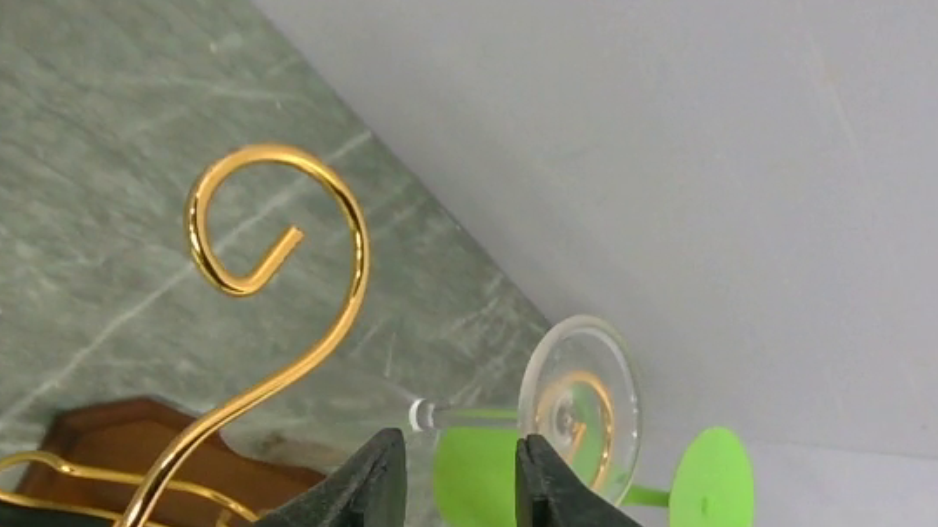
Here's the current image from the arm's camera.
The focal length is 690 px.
The gold curled hook @ x=260, y=153 - right of the hand or not?
Nope.

How far forward must the end effector still travel before its fingertips come level with the gold curled hook @ x=260, y=153? [cm] Number only.
5.4

